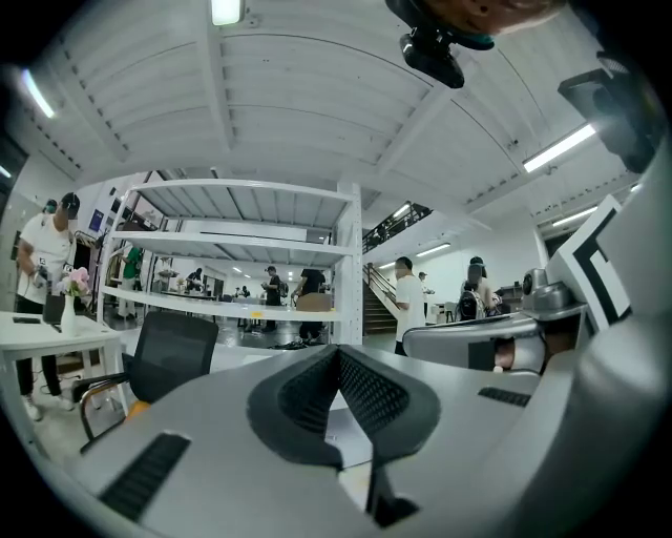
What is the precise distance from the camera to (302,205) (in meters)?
1.226

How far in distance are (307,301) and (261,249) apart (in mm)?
489

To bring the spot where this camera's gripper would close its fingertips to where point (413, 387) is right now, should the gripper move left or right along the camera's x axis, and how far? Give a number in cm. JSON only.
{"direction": "right", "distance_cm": 2.4}

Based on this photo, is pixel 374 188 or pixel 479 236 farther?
pixel 479 236

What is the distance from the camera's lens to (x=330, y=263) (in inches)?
56.31

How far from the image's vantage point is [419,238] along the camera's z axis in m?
4.198

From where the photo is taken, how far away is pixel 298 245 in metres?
0.952

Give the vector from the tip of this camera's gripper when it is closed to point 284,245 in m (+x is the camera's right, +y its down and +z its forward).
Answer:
(-0.316, -0.197, 0.820)

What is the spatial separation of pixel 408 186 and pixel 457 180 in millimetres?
838

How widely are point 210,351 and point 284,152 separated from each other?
6.834ft

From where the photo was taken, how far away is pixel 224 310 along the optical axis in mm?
768

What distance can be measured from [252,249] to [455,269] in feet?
15.345

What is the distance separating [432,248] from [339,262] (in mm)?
4087

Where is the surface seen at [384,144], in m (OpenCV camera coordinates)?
(0.604, -1.505, 1.576)

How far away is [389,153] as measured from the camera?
5.252ft

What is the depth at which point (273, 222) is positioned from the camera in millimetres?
1518

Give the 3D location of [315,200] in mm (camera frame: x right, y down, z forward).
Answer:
(-148, -528, 1151)

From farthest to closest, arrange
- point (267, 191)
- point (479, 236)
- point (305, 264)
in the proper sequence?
point (479, 236) > point (305, 264) > point (267, 191)

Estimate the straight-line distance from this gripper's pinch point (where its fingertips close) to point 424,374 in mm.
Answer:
62

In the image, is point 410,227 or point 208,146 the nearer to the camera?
point 208,146

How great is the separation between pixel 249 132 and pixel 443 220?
3.957 m

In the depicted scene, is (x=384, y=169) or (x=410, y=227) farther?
(x=410, y=227)

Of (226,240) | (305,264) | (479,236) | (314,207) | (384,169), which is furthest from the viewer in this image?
(479,236)

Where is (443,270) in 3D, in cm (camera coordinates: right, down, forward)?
(313.4, 4.7, 404.1)

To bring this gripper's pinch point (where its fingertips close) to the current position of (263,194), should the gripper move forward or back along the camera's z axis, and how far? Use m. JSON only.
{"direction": "forward", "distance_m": 0.959}

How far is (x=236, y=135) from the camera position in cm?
136.0

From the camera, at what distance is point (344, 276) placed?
1.216 m
